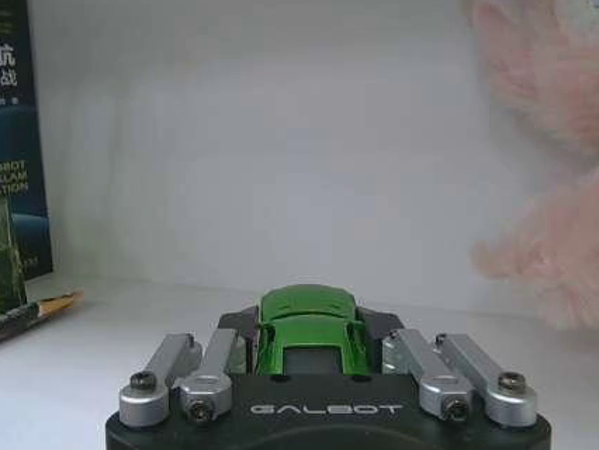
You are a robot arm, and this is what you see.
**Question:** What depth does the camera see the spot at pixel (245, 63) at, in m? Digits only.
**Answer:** 0.360

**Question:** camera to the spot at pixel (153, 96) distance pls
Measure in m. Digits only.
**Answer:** 0.399

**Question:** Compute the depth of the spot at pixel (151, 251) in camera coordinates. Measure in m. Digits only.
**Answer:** 0.436

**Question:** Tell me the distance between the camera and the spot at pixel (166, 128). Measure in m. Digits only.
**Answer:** 0.400

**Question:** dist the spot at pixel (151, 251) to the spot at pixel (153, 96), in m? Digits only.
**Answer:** 0.121

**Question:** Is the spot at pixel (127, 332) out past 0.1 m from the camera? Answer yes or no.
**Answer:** yes

